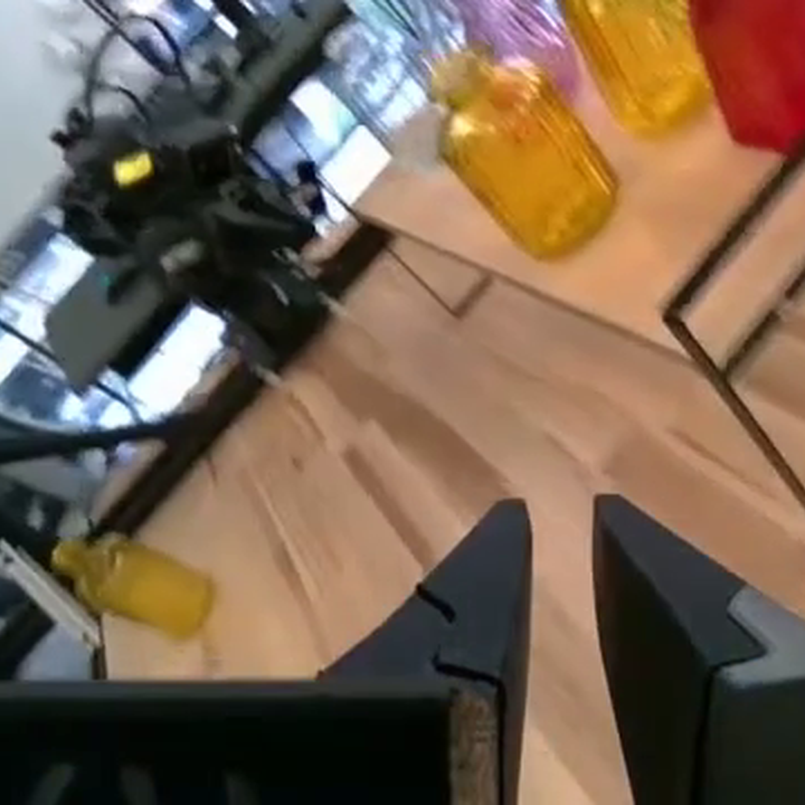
To line the hand up with the red vase near (785, 48), how far left or right, and how far up or down? Round it.
Answer:
right by 10 cm, up by 9 cm
How far is it, along the gripper's heading, from the fingertips to the yellow bottle near (524, 155)? Round it.
Answer:
25 cm
What horizontal-and-vertical displacement aligns the gripper with the yellow vase near (633, 34)? Round it.
Answer:
right by 5 cm, up by 10 cm
Estimate the camera's range to the red vase near (785, 48). Round it.
Answer:
27 cm
Give the distance from the end effector fingertips to the ribbed purple vase near (528, 41). Round it.
Answer:
39 cm
In its own camera frame, must the tool tip rise or drop to point straight at the yellow bottle near (524, 155)?
Answer:
up
Tell me whether the jaws would still fall short of the yellow vase near (633, 34) once pushed 40 cm along their axis.
Answer:
no
